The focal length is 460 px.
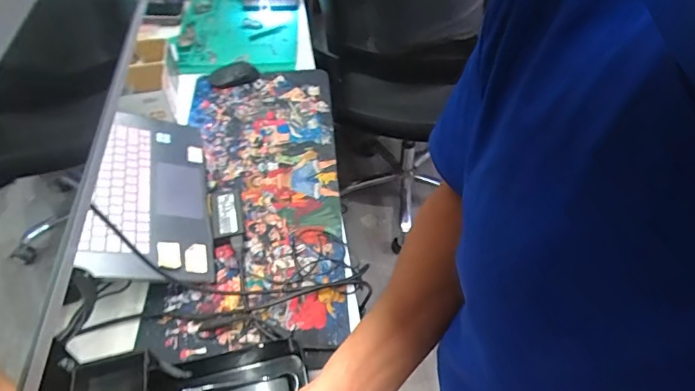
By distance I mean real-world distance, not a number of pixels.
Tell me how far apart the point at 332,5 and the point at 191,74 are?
38.2 cm

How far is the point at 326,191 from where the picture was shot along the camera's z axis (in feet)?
2.636

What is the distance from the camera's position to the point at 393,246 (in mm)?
1634

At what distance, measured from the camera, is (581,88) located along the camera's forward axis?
0.659ft

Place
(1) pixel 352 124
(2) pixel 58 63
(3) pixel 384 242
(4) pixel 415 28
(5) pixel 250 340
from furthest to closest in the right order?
1. (3) pixel 384 242
2. (1) pixel 352 124
3. (4) pixel 415 28
4. (2) pixel 58 63
5. (5) pixel 250 340

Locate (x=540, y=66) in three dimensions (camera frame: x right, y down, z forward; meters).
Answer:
(0.096, -0.064, 0.226)

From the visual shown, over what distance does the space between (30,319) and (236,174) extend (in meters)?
0.876

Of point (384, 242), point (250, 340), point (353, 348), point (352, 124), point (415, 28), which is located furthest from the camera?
point (384, 242)

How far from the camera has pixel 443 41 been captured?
1.267 meters

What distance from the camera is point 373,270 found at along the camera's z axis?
4.948 feet

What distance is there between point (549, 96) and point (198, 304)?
57.2 centimetres

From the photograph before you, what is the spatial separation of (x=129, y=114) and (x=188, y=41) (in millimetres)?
356

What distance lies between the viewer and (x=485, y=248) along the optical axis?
256mm

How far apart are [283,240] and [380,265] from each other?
2.732ft

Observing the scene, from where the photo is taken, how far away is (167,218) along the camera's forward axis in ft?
2.272

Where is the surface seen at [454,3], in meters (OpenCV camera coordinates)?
(0.289, -0.517, 1.230)

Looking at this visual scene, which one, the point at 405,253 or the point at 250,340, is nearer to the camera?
the point at 405,253

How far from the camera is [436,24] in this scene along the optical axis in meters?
1.249

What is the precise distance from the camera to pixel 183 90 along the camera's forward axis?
37.21 inches

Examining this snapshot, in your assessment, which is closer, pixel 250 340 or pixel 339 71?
pixel 250 340

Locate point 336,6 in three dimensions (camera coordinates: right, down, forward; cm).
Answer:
(-2.7, -46.1, 111.3)

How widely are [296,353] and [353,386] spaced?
243 millimetres

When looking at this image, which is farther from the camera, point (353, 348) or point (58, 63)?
point (58, 63)
